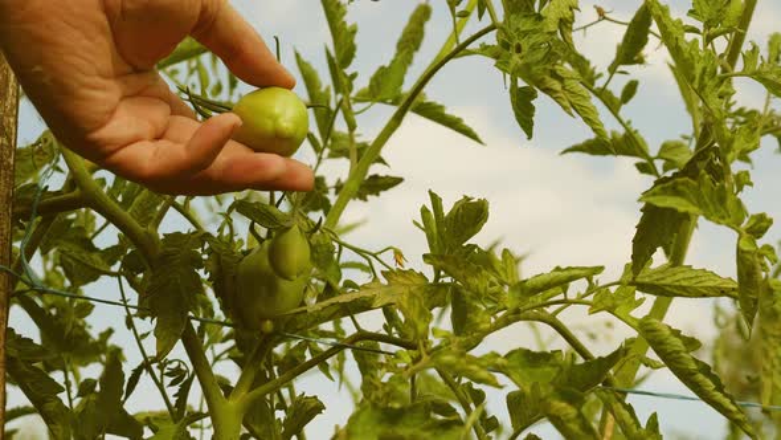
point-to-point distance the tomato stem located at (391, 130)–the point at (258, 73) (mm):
81
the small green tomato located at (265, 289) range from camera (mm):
827
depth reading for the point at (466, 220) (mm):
775
